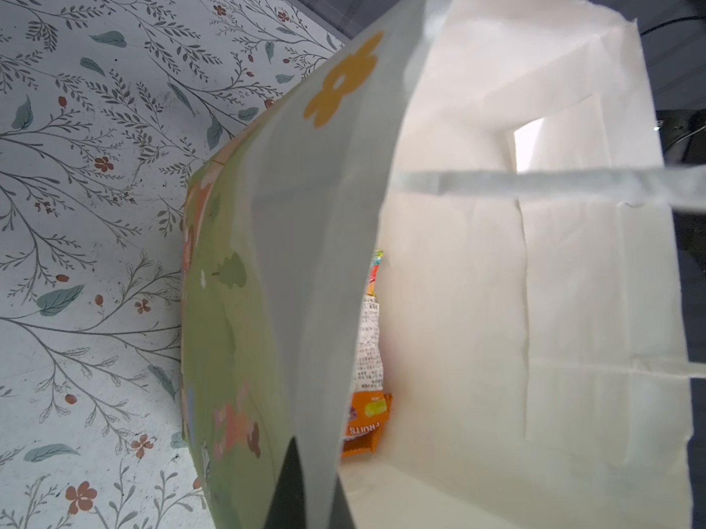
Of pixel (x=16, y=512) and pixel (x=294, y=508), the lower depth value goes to pixel (x=294, y=508).
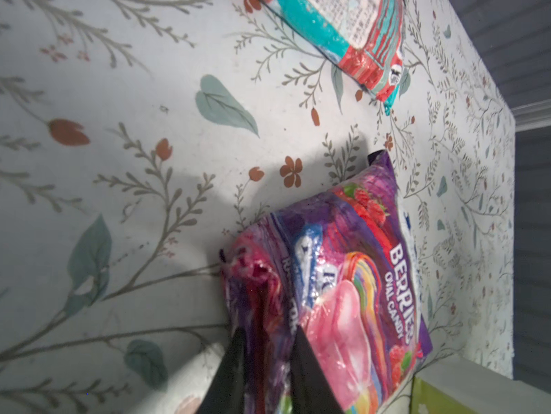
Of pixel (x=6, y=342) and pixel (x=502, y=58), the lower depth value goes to pixel (x=6, y=342).
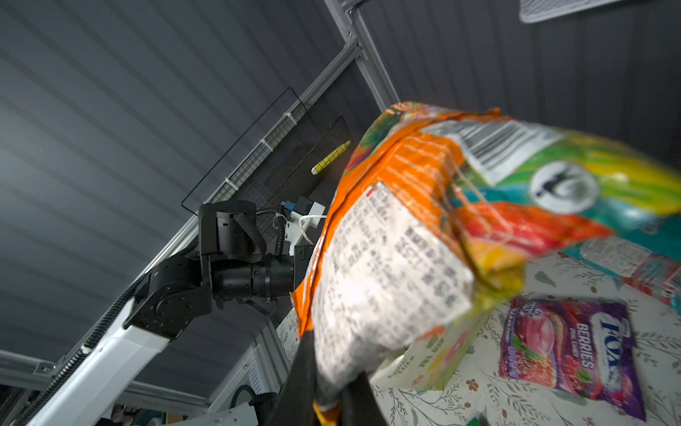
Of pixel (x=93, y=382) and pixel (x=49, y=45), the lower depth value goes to pixel (x=93, y=382).
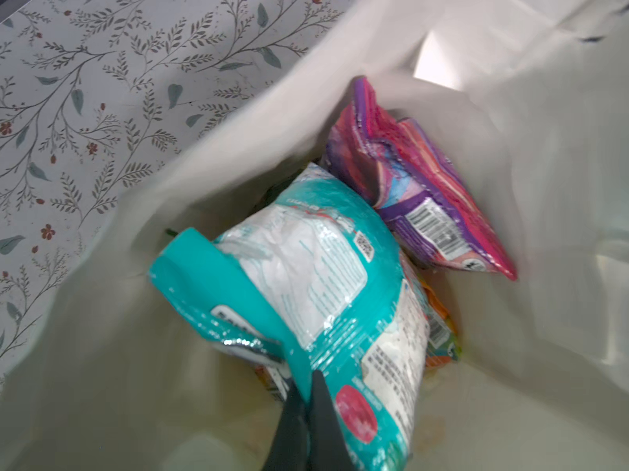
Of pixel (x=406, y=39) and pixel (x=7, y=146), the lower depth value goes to pixel (x=406, y=39).
